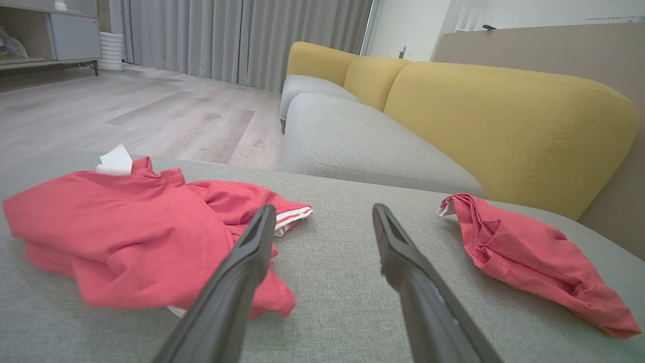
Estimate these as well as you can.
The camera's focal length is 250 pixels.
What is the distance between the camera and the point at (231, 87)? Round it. ~2.96 meters
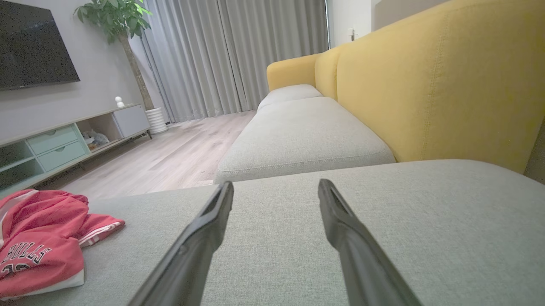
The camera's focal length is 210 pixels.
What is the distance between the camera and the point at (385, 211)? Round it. ~0.29 meters
